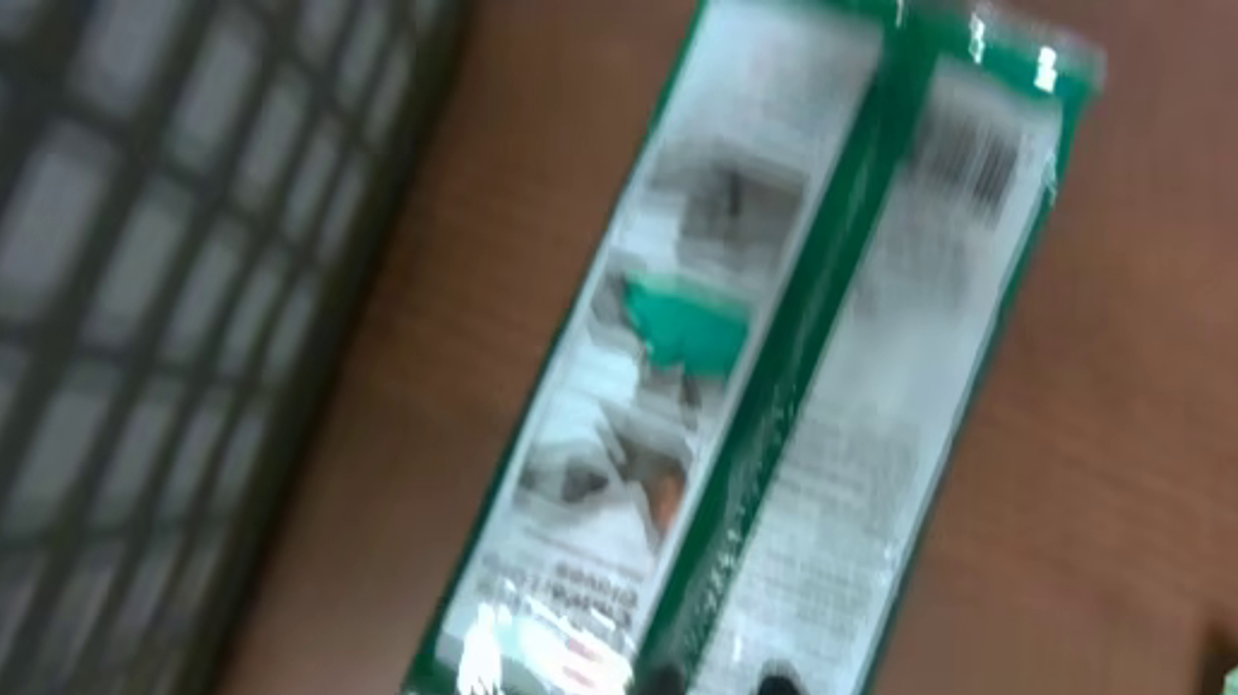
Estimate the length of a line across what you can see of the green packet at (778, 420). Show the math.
True size ≈ 13.2 cm
Opposite edges: (558, 338), (939, 481)
Size in pixels = √((939 - 558)² + (481 - 338)²) = 407 px
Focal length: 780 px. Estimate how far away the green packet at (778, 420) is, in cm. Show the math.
Distance from the camera = focal length · true size / size in pixels = 780 · 13.2 / 407 = 25.3 cm
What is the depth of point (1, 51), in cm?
10.7
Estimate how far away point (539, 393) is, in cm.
25.6
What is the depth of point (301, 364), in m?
0.228
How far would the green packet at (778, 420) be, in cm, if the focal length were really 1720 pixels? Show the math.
Distance from the camera = focal length · true size / size in pixels = 1720 · 13.2 / 407 = 55.8 cm
